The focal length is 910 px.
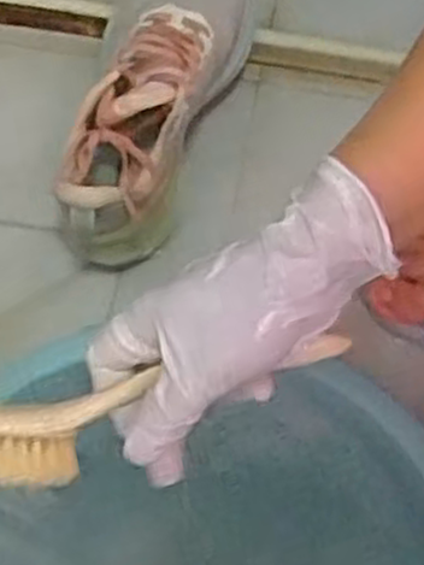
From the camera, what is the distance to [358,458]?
529 mm

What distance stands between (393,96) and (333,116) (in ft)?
1.007

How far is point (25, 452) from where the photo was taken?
0.417 meters

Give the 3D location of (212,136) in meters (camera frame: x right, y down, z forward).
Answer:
(0.001, -0.116, 0.713)

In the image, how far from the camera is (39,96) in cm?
71.7

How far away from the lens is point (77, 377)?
51.0 centimetres

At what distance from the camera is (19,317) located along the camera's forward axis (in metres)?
0.664

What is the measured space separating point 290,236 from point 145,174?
23.8cm

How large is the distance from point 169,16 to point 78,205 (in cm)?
15.5

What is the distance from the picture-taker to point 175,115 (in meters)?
0.590

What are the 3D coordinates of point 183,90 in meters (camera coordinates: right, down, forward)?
(-0.019, -0.127, 0.595)

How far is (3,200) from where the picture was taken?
0.692 meters

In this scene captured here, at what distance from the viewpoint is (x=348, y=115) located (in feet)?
2.310

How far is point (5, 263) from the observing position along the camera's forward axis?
67.5 centimetres

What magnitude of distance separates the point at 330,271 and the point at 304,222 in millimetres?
25

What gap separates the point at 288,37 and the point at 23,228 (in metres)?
0.246

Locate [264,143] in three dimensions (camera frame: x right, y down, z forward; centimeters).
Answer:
(4.1, -11.0, 71.0)
